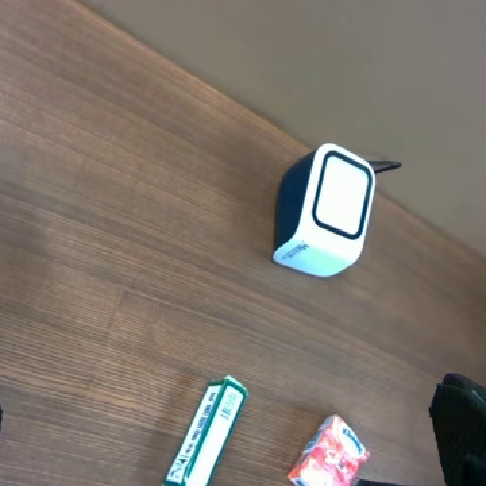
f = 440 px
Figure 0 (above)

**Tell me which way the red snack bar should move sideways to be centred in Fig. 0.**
left

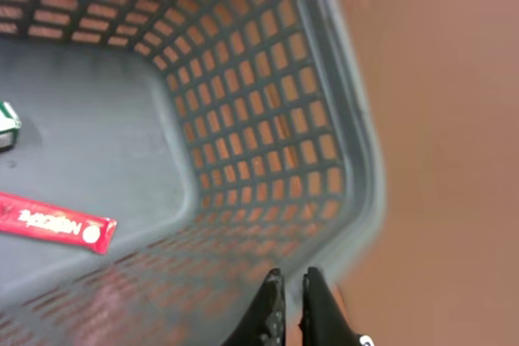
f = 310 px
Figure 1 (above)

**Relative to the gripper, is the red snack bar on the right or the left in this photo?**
left

